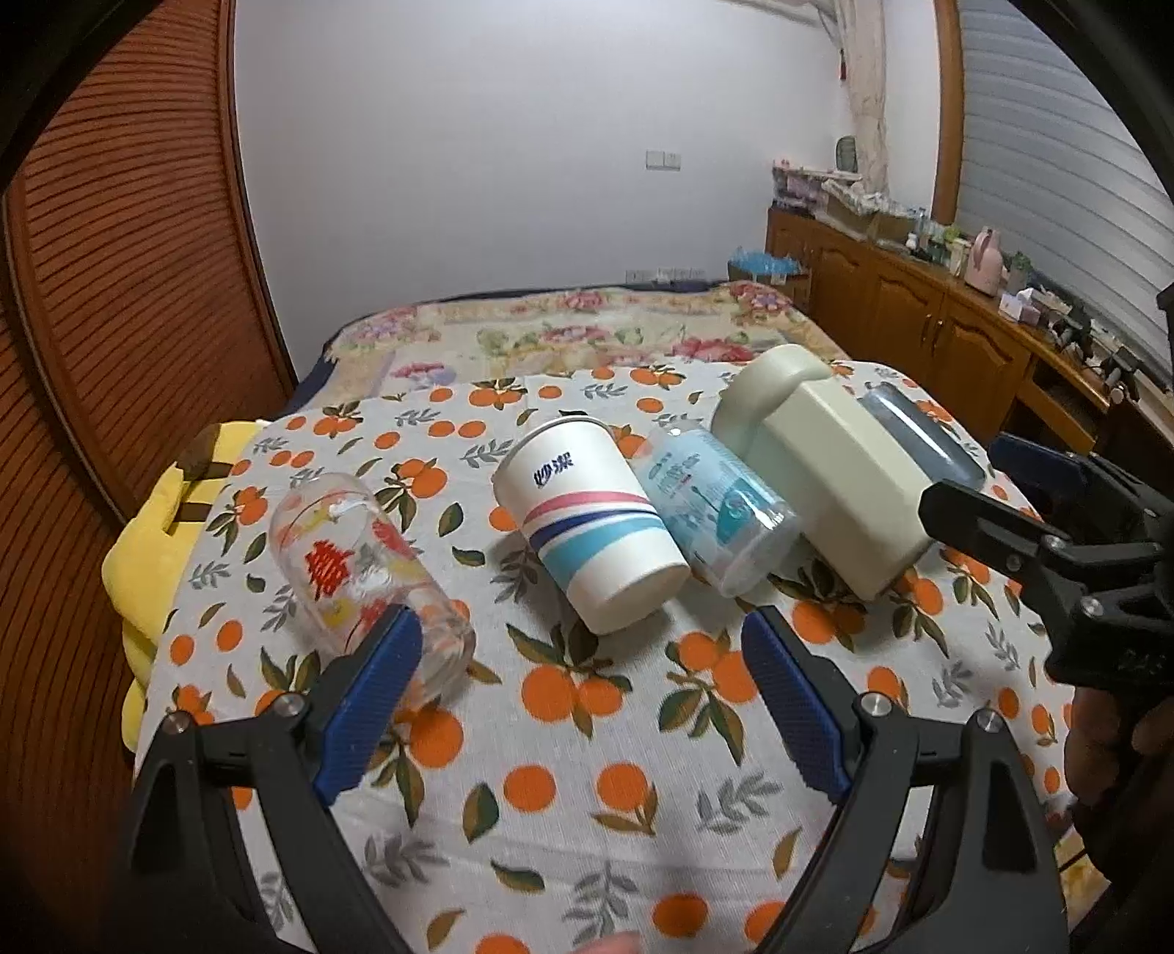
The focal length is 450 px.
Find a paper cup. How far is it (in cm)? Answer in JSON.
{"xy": [591, 526], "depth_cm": 18.3}
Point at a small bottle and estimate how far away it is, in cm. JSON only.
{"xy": [716, 509], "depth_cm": 19.5}
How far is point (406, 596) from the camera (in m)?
0.161
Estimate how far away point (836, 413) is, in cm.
20.3
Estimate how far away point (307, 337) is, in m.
1.856
